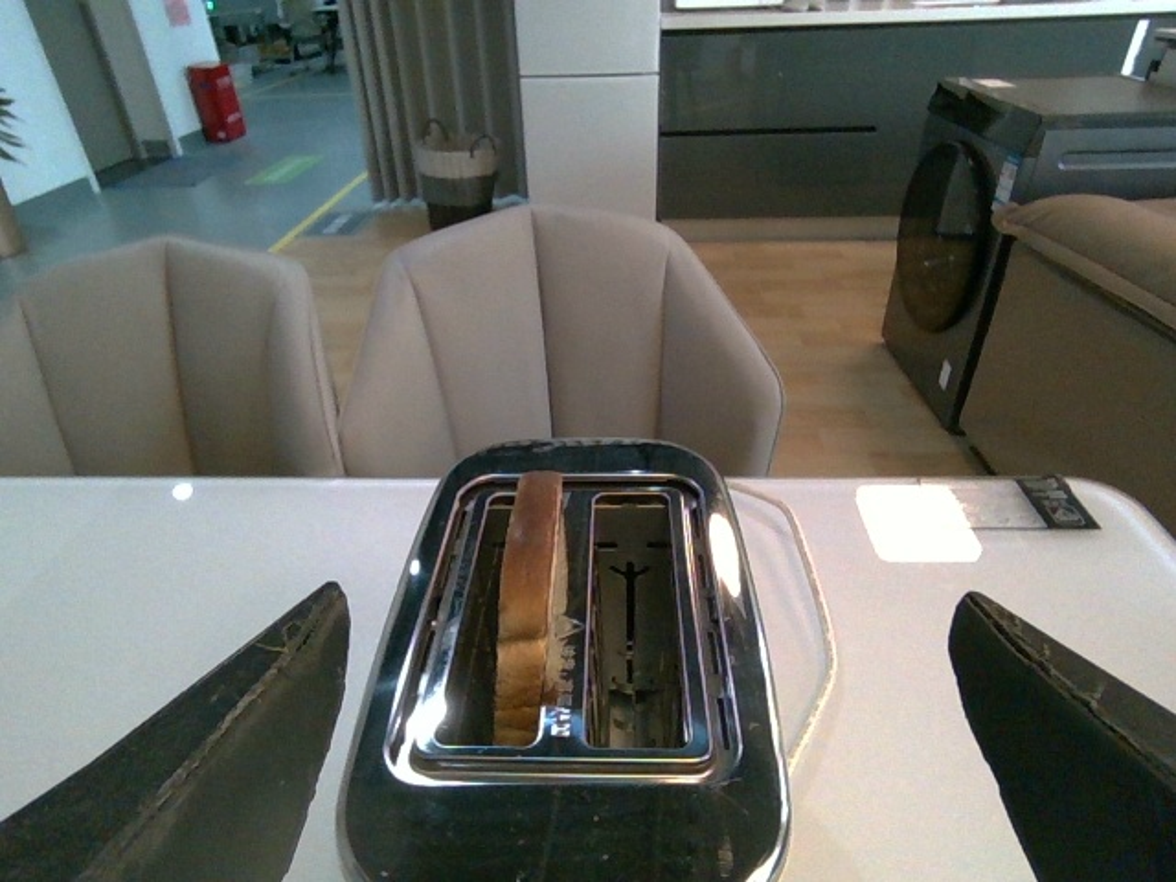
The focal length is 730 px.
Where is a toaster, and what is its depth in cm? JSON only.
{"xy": [737, 809], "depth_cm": 22.8}
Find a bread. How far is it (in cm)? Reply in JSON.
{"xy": [531, 599], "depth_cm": 27.0}
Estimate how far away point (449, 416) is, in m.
0.85
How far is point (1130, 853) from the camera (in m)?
0.07
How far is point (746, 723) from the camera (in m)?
0.26
